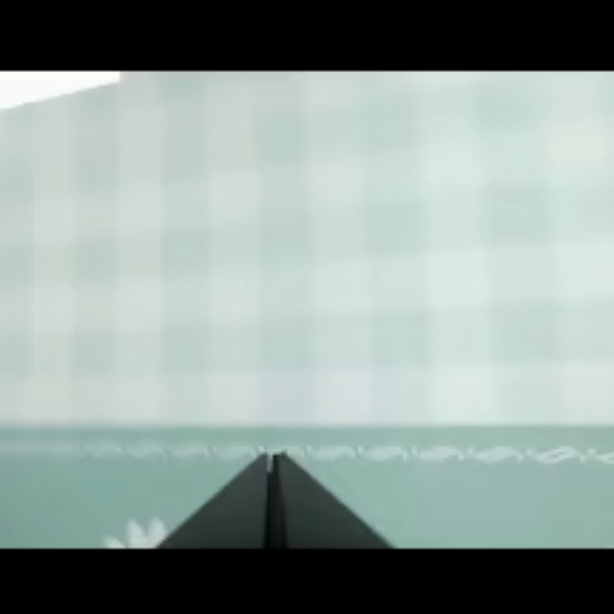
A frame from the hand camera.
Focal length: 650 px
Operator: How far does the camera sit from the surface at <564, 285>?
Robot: 0.442 m
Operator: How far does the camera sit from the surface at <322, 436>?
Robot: 0.470 m
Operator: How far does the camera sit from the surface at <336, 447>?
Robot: 0.465 m
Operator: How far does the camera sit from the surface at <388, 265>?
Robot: 0.472 m
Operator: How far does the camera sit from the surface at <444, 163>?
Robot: 0.470 m
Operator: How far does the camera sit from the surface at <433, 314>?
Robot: 0.462 m
